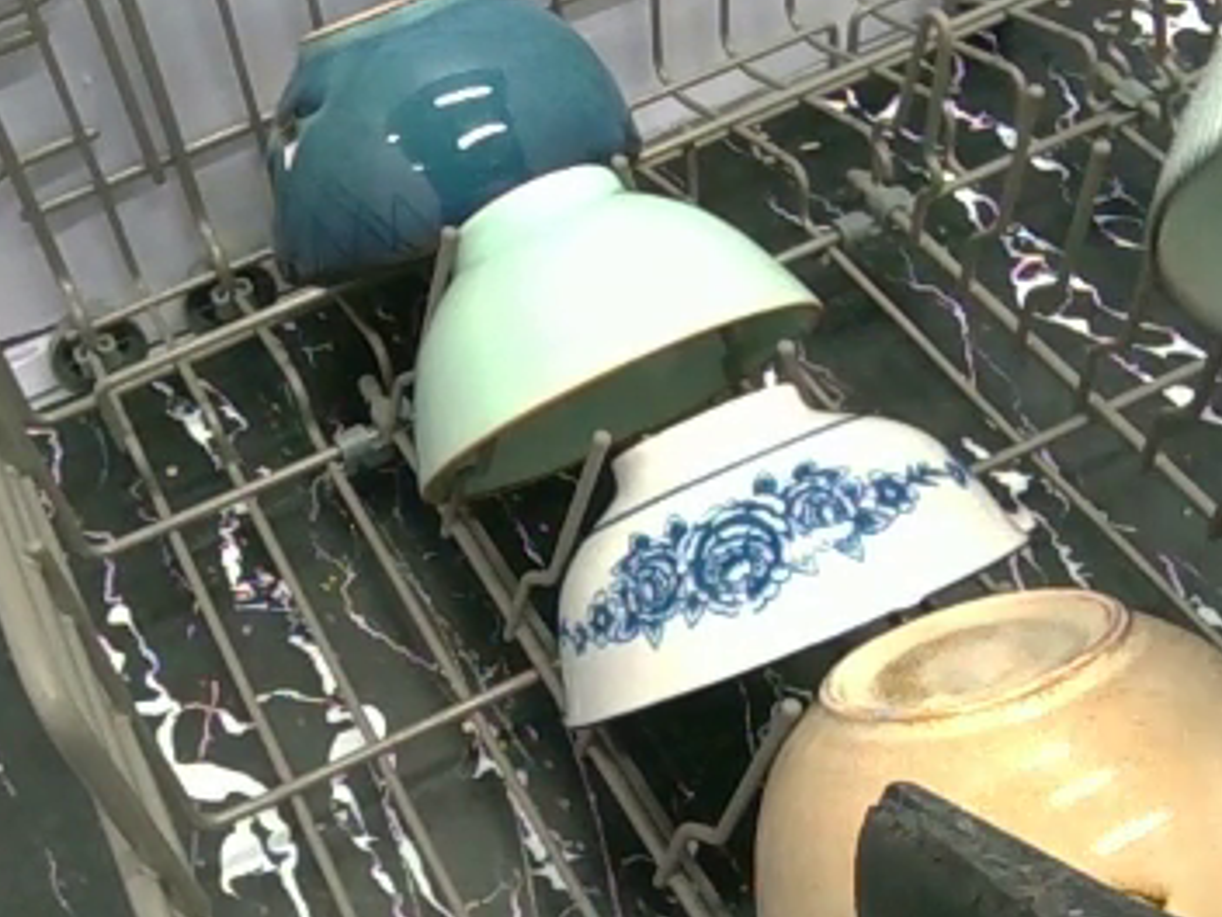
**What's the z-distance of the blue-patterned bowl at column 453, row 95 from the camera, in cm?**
43.9 centimetres

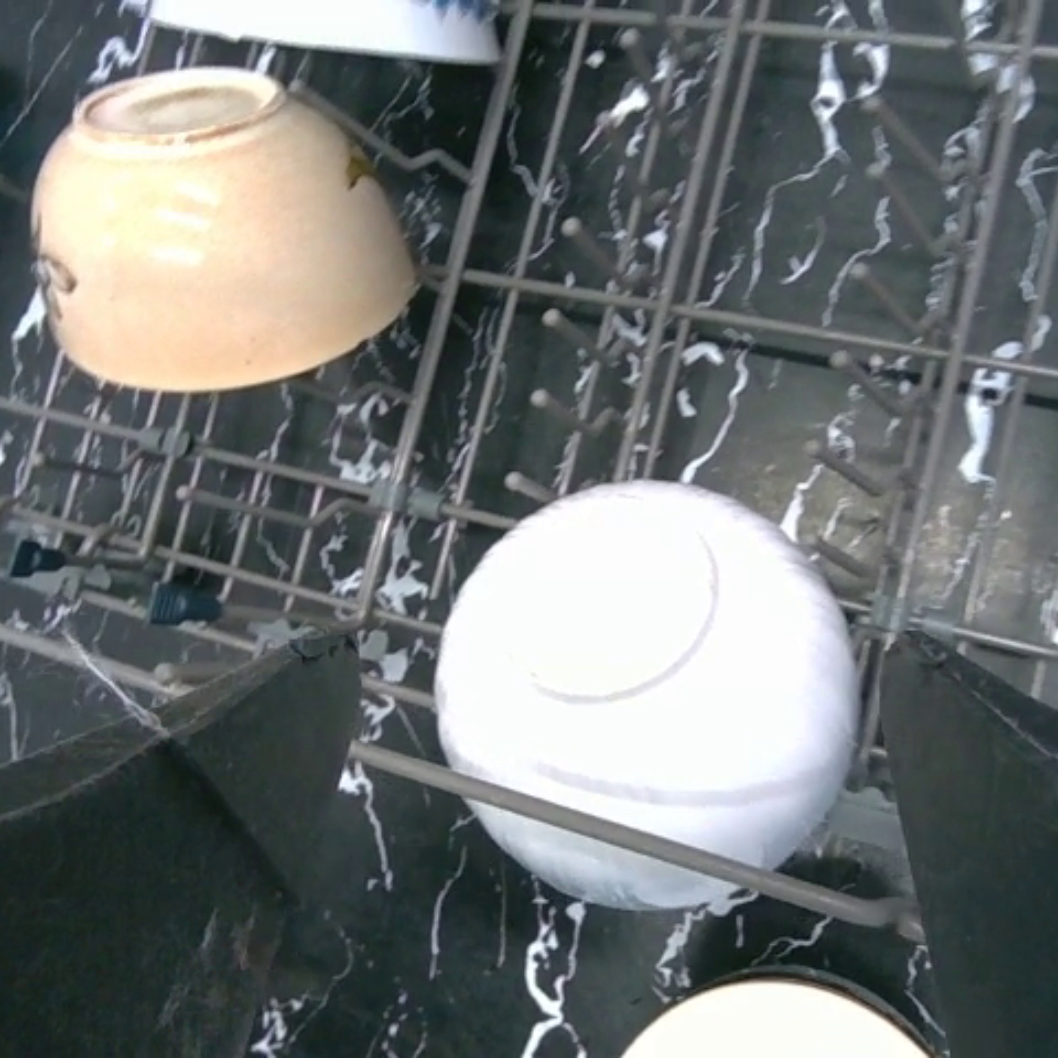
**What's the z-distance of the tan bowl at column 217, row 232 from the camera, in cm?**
26.7 centimetres

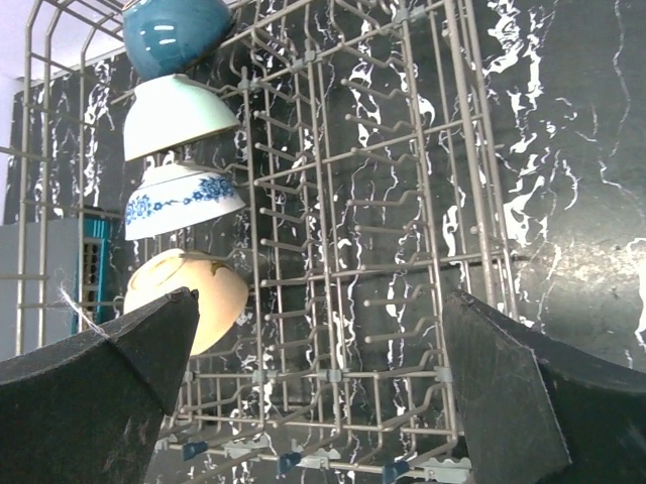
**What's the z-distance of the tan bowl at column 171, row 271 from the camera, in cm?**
38.0 centimetres

